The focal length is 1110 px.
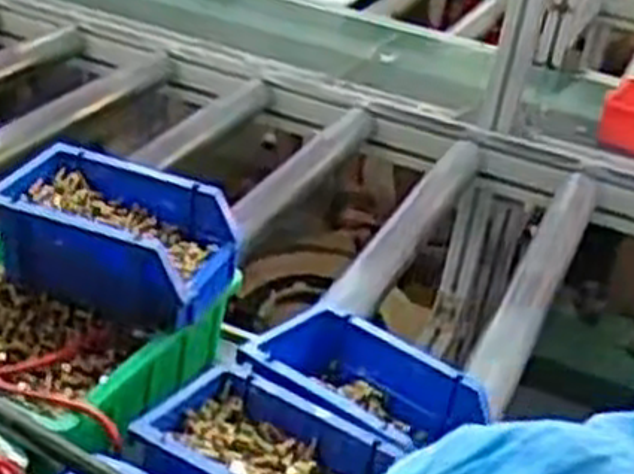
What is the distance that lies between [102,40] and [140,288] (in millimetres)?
820

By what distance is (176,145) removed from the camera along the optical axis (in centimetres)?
141.5

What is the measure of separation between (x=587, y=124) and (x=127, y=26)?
629 mm

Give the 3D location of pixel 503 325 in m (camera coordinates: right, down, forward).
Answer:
(0.171, 0.082, 1.030)

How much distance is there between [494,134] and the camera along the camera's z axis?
1.408 metres

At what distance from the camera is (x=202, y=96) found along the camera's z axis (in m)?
1.508

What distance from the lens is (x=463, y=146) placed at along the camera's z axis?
1.385 meters

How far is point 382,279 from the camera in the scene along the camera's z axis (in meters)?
1.183

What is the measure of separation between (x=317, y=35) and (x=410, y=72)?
15.7cm

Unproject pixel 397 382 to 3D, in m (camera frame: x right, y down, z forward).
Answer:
(0.056, 0.102, 0.784)

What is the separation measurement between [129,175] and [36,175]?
6.6 cm

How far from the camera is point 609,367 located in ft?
7.499

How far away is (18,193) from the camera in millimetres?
775

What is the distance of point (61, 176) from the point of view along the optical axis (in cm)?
81.3

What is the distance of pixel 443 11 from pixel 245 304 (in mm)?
657

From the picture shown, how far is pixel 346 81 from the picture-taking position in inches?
57.51

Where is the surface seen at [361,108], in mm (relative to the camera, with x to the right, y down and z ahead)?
(57, -166, 1440)

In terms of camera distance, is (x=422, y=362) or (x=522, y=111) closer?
(x=422, y=362)

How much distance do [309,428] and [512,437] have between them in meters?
0.396
